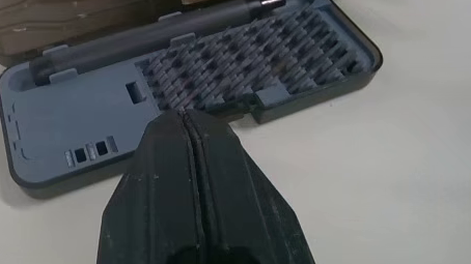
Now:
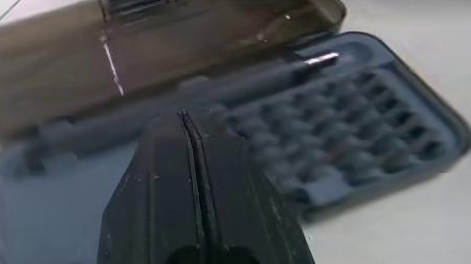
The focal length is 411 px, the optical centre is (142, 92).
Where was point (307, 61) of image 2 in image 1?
[261, 2]
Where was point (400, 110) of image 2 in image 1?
[330, 38]
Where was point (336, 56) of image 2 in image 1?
out of view
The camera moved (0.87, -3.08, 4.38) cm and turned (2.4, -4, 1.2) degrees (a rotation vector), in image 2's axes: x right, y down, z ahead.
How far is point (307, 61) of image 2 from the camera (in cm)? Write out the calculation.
In image 1: (261, 2)
Lens distortion: small
With the camera's turn undone = (261, 2) rotated by (-2.4, 4, -1.2) degrees = (290, 15)
Disparity in y = 15 - 61 = -46 px
Pixels from centre = 15 - 92 = -77 px
Depth = (focal length * move down - pixels from centre * move ahead) / disparity = (411 * (-3.08) - (-77) * 4.38) / (-46) = (-1265.88 - (-337.26)) / (-46) = -928.62 / (-46) = 20.2 cm
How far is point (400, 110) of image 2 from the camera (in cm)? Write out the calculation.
In image 1: (330, 38)
Lens distortion: small
With the camera's turn undone = (330, 38) rotated by (-2.4, 4, -1.2) degrees = (364, 49)
Disparity in y = 49 - 110 = -61 px
Pixels from centre = 49 - 92 = -43 px
Depth = (focal length * move down - pixels from centre * move ahead) / disparity = (411 * (-3.08) - (-43) * 4.38) / (-61) = (-1265.88 - (-188.34)) / (-61) = -1077.54 / (-61) = 17.7 cm
